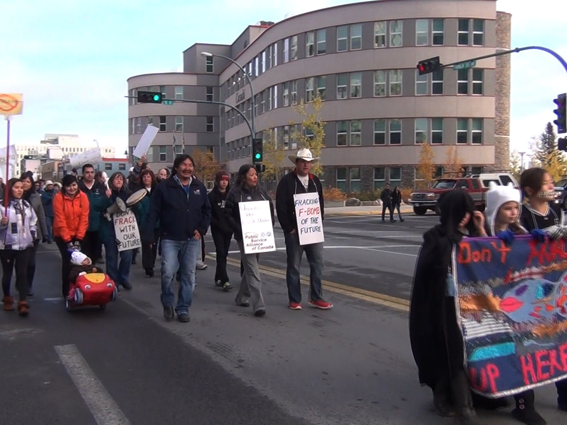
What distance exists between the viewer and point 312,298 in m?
7.71

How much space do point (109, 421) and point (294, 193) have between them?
3895 millimetres

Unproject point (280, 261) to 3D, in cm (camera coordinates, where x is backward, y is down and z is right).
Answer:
(-1244, 101, -5)

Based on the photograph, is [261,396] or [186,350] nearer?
[261,396]

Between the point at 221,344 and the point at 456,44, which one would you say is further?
the point at 456,44

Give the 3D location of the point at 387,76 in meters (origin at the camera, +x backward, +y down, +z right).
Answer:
(-45.57, -10.26, 7.85)

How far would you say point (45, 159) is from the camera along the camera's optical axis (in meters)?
56.9

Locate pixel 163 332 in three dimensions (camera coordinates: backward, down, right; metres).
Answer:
(-6.58, 1.31, -1.32)

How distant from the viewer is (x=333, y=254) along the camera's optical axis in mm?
13604

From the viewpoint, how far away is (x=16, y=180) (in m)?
7.50

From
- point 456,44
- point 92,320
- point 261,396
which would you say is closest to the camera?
point 261,396

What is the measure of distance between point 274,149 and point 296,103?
278 inches

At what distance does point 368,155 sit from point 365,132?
1787mm

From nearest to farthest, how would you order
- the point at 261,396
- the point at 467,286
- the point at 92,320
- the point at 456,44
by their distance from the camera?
the point at 467,286 < the point at 261,396 < the point at 92,320 < the point at 456,44

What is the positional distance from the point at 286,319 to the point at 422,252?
3.35 meters

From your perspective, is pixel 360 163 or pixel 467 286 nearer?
pixel 467 286

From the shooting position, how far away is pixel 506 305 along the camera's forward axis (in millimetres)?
4017

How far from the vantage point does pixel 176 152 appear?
237 feet

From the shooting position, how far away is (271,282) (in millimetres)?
9796

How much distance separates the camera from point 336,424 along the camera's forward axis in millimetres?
4120

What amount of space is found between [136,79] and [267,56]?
27114 mm

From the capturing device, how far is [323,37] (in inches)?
1875

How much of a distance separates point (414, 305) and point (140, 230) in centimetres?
672
